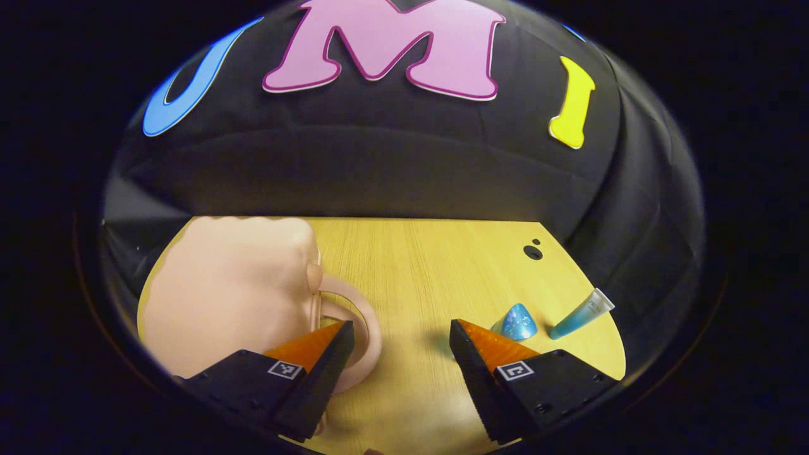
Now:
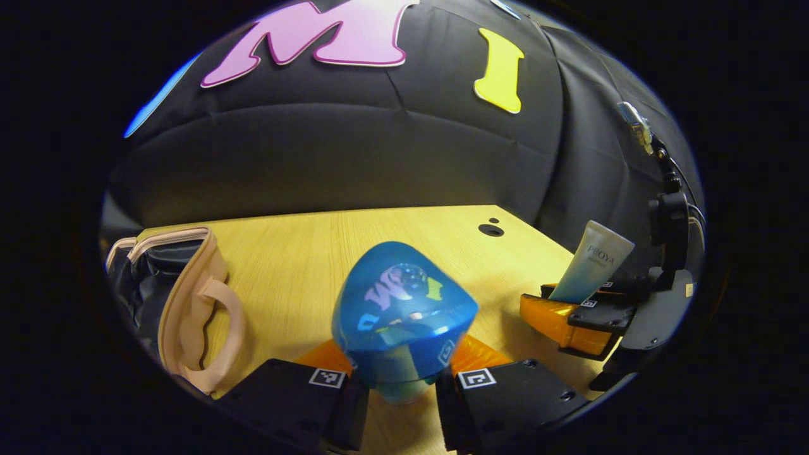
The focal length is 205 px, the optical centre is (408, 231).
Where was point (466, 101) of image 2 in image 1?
[540, 139]
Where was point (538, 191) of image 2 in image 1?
[578, 214]
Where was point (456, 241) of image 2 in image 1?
[505, 261]
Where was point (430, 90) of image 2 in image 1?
[511, 126]
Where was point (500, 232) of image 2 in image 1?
[540, 256]
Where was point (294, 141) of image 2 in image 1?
[382, 163]
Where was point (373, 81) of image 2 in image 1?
[463, 113]
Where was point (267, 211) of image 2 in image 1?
[344, 215]
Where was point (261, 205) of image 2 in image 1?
[340, 210]
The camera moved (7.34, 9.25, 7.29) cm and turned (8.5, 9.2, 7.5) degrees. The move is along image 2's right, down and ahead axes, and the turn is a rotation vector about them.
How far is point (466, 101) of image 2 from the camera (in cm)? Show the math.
Same point in image 1: (540, 139)
Lens distortion: too large to triangulate
Depth ≈ 31.1 cm
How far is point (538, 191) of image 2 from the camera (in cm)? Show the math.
Same point in image 1: (578, 214)
Lens distortion: too large to triangulate
Depth ≈ 56.2 cm
